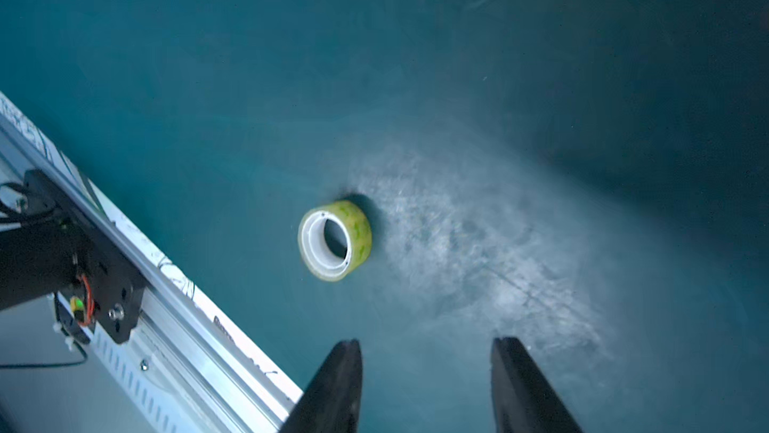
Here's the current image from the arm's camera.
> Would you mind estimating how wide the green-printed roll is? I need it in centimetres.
~4 centimeters
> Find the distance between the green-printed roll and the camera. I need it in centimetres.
~21 centimeters
